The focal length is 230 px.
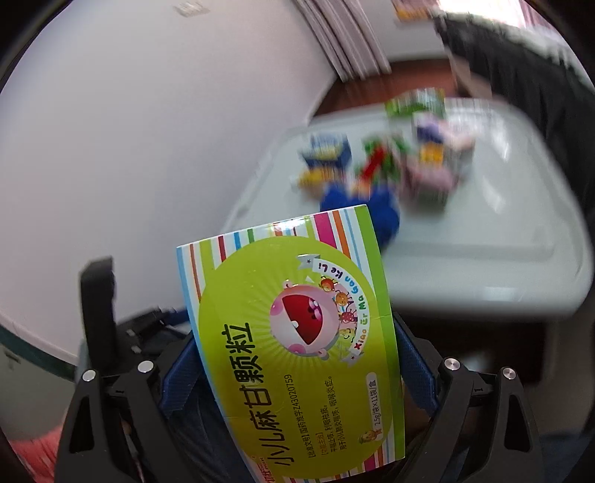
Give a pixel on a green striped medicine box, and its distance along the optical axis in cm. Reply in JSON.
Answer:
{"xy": [298, 335], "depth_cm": 8.9}

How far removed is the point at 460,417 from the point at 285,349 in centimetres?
7.1

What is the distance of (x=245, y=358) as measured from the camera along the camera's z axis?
3.41 inches

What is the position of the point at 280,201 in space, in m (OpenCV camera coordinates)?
(-0.036, -0.104, 0.412)

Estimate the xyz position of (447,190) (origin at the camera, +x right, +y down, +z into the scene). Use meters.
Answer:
(0.161, -0.074, 0.204)

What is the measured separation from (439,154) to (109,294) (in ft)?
1.261

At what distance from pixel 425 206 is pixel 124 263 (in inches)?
26.37

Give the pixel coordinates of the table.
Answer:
[502, 223]

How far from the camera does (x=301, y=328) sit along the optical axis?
89 mm

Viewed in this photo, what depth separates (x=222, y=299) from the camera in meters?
0.090

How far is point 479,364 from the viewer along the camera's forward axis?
366mm

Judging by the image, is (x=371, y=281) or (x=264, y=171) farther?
(x=264, y=171)

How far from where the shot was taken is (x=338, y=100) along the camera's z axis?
4.372 ft

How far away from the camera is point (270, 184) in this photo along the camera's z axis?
459 mm

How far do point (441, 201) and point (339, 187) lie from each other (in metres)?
0.137

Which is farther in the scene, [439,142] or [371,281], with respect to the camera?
[439,142]

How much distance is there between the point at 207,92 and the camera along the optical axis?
610 millimetres

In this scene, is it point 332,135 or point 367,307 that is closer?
point 367,307

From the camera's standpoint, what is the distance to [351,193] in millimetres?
270
